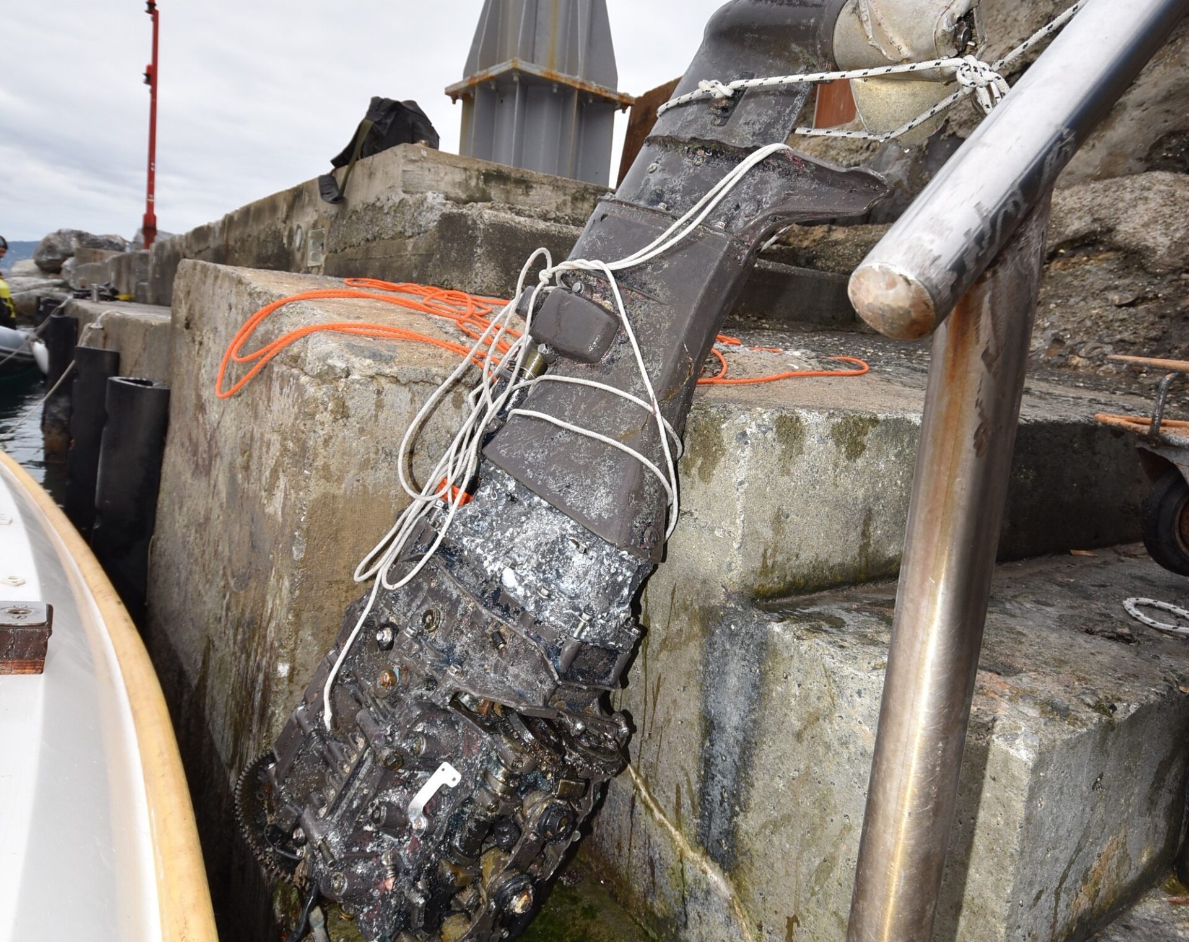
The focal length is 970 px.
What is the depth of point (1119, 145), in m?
2.549
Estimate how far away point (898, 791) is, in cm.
88.6
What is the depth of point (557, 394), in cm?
148.6
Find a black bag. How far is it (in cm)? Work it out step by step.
Position in the image: (379, 139)
Edge pixels: (317, 187), (420, 108)
Size in pixels = √((420 − 317)² + (187 − 108)²) = 130 px
Real size ≈ 45.4 cm
Depth = focal length × real size / size in pixels = 970 × 45.4 / 130 = 338.8 cm
